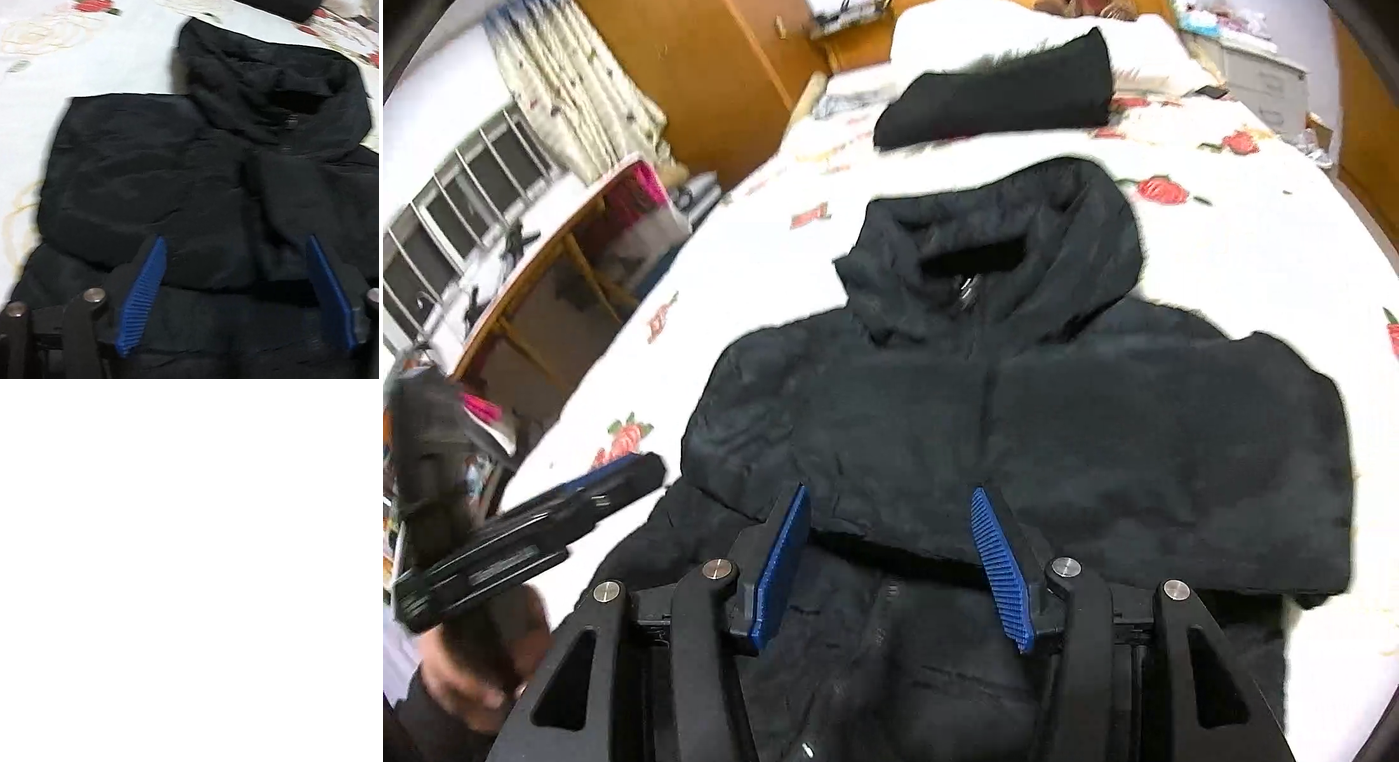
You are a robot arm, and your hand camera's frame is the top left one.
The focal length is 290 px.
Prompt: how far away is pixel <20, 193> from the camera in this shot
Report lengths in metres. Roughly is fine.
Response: about 0.25 metres

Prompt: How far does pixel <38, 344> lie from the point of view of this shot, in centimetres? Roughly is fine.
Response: about 7 centimetres

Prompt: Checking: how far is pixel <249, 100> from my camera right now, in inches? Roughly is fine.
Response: about 12 inches

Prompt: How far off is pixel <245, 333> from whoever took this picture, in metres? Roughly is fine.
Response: about 0.19 metres

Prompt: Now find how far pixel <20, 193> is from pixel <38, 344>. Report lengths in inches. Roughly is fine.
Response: about 8 inches

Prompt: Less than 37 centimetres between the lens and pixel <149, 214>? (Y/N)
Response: Y

